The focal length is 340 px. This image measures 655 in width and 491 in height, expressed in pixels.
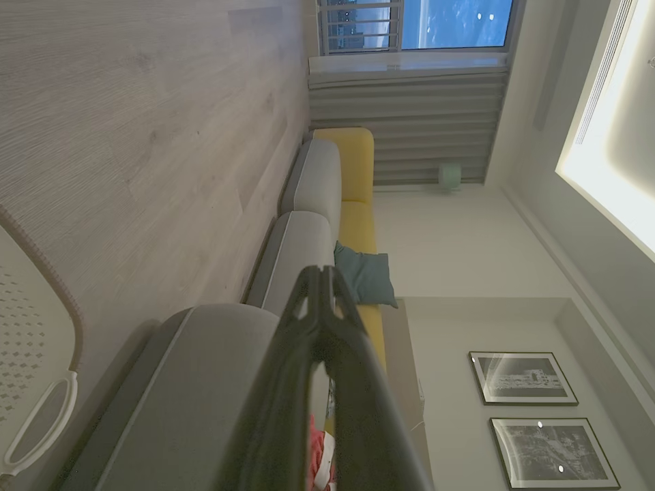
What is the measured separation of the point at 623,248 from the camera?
2324mm

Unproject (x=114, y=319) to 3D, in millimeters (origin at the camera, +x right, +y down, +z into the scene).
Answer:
(-436, 152, 682)

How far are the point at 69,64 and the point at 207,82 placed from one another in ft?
1.916

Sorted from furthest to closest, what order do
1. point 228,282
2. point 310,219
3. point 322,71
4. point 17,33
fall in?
point 322,71 > point 310,219 > point 228,282 > point 17,33

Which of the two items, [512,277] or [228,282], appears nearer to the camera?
[228,282]

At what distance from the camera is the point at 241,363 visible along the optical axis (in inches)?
25.13

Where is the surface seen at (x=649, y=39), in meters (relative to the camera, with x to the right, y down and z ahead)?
(2.473, -1.577, 2.344)

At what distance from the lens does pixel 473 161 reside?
392.6 cm

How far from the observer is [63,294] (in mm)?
385

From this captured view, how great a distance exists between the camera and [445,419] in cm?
207.1

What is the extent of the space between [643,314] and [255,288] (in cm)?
252.3

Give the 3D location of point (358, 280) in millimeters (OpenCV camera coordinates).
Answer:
(192, 220, 2108)

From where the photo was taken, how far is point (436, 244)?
10.282ft

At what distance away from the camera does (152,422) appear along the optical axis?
0.545 m

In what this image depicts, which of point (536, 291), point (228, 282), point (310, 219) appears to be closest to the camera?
point (228, 282)

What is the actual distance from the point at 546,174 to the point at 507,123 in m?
0.741

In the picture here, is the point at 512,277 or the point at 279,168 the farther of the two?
the point at 512,277

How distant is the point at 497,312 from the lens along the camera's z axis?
264.2cm

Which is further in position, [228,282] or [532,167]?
[532,167]

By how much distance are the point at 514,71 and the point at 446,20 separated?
863mm

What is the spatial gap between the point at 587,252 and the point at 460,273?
3.379 feet

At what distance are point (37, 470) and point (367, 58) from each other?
12.688 feet

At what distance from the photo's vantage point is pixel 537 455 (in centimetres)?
188.1
